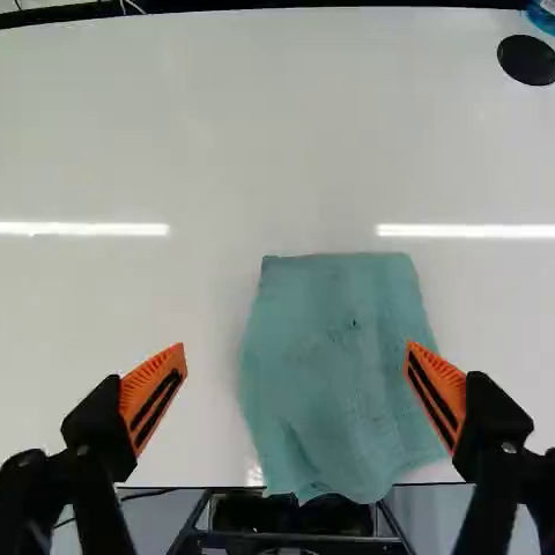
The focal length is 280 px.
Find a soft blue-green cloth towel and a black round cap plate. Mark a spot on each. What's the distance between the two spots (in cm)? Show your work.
Soft blue-green cloth towel: pixel (339, 424), depth ≈ 24.6 cm
Black round cap plate: pixel (528, 60), depth ≈ 36.2 cm
Offset across the image ≈ 51.4 cm
Depth offset = 36.2 − 24.6 = 11.6 cm
Distance = √(offset across the image² + depth offset²) = √(51.4² + 11.6²) = 52.7 cm
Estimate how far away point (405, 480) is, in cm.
25.9
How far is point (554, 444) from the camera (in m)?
0.27
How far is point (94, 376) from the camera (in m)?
0.28
